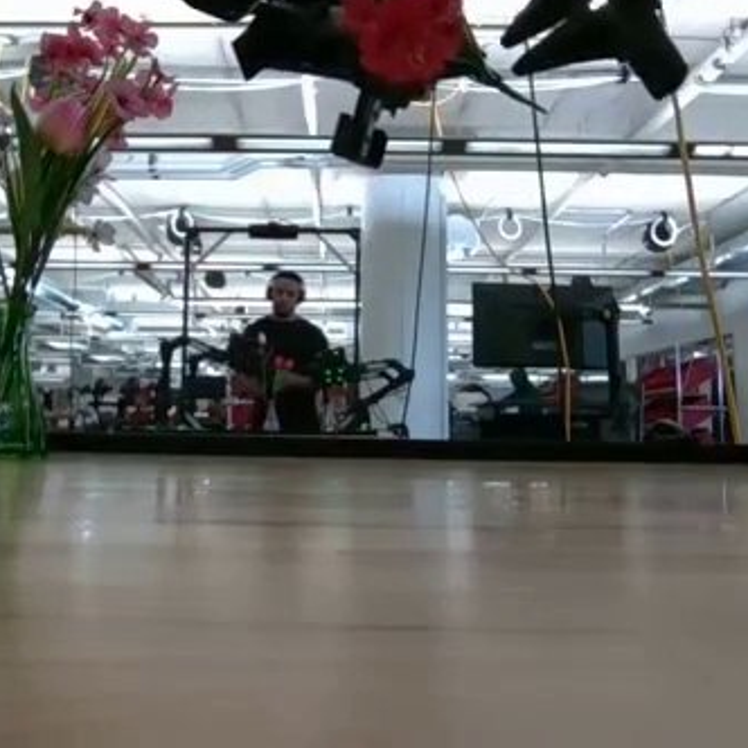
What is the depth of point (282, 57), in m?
0.621
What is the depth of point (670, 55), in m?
0.466
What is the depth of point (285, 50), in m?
0.614
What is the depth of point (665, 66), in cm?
47.4
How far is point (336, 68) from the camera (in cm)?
59.3
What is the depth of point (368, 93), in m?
0.588
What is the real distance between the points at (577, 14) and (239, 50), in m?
0.272
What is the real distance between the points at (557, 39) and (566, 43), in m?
0.010
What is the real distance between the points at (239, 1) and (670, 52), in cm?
34.2
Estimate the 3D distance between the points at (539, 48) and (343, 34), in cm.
14.8
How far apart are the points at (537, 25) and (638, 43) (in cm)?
12.3
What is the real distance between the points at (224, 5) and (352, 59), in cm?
13.5
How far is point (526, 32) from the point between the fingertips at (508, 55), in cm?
2.2
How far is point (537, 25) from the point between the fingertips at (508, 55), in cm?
3.1
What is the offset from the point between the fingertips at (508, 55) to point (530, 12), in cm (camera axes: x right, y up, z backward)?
1.3, 2.7, 1.4
